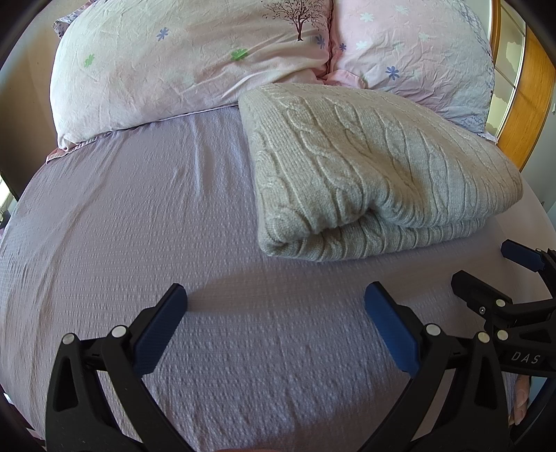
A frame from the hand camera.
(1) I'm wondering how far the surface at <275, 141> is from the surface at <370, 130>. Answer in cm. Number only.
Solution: 5.6
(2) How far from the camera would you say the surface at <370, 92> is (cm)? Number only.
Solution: 15.3
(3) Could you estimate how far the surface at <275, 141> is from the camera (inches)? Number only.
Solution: 4.0
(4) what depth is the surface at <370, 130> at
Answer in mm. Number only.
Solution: 106
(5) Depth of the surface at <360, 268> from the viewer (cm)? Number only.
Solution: 12.5
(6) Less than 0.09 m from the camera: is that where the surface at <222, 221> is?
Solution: no
